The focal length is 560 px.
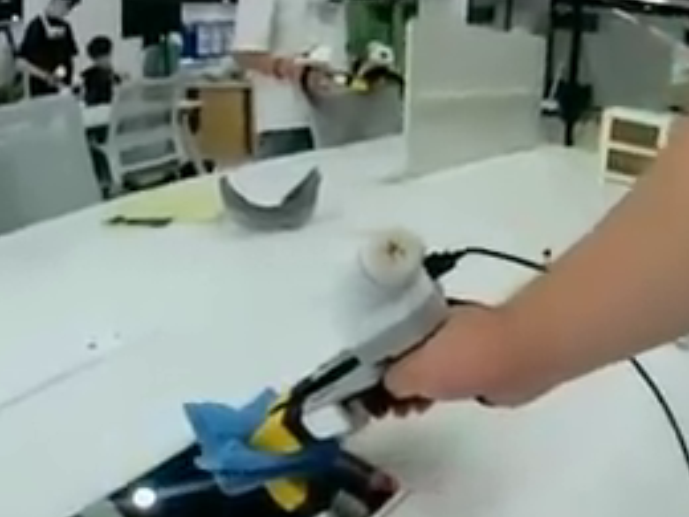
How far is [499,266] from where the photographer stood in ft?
2.621

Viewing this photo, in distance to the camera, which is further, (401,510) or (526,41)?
(526,41)

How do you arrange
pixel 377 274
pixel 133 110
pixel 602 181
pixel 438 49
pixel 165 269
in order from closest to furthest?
pixel 377 274 → pixel 165 269 → pixel 438 49 → pixel 602 181 → pixel 133 110

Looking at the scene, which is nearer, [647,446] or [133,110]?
[647,446]

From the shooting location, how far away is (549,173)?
1401mm

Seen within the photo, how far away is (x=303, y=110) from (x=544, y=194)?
32.91 inches

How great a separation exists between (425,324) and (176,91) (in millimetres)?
3263

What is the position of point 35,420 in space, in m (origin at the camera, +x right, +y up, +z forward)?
(-0.296, -0.144, 0.461)

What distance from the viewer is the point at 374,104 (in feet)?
5.929

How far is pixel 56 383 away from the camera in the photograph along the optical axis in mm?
521

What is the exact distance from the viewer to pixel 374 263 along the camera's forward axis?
0.332 m

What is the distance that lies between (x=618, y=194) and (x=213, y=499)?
1214 mm

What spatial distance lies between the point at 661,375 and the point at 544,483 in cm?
23.6

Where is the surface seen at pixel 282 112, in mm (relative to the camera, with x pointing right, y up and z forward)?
(-195, 458, 1716)

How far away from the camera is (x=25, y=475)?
39.3 cm

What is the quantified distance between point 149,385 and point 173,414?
5.7 centimetres

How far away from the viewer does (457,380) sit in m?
0.338

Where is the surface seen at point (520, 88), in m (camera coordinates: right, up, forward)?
(0.534, 0.536, 1.632)

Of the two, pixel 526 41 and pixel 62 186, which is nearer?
pixel 62 186

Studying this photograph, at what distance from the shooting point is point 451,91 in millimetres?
1337

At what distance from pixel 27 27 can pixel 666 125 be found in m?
4.054

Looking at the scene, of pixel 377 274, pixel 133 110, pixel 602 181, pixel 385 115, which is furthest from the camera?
pixel 133 110

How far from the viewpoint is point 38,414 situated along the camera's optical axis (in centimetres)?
47.0
